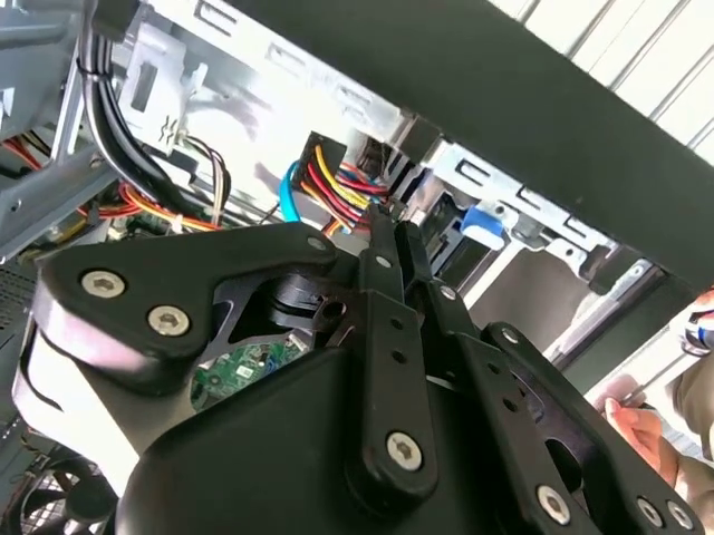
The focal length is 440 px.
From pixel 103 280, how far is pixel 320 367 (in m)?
0.039

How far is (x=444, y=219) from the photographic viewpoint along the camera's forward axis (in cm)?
17.8

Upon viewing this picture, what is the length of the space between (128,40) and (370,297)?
22.0 cm

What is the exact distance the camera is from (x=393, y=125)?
0.461 feet

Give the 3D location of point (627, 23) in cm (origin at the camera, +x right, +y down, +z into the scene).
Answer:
(17.2, -15.3, 27.6)

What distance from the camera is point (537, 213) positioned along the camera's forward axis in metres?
0.155

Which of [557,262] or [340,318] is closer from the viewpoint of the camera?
[340,318]

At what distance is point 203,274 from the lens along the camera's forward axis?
8.3 cm

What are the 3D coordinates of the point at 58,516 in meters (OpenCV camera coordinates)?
(-0.226, 0.191, 0.332)

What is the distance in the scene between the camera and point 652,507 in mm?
79

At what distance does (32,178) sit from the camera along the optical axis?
0.621ft

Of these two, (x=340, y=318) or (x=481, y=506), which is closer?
(x=481, y=506)

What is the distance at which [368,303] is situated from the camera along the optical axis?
95mm

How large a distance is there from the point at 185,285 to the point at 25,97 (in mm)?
242

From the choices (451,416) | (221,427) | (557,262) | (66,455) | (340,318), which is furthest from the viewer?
(66,455)

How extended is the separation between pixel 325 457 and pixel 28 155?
0.286 meters

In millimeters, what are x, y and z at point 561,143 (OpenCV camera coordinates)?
(65, -38, 138)

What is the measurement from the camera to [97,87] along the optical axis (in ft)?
0.541

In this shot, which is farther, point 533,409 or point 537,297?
point 537,297

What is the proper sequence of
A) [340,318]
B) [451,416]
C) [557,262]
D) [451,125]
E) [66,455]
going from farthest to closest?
[66,455] > [557,262] > [451,125] > [340,318] > [451,416]

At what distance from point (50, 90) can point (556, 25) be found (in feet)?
1.027

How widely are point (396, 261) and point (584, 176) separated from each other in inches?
2.81

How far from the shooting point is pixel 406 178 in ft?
0.730
